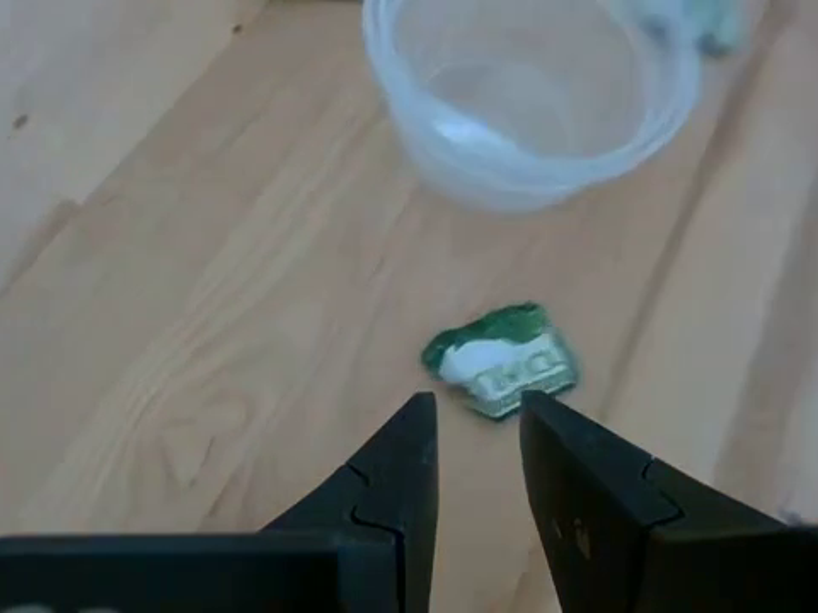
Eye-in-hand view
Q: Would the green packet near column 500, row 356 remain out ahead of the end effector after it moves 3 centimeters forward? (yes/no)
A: yes
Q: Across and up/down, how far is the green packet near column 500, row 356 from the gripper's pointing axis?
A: Move 1.6 centimeters to the right and 2.3 centimeters down.
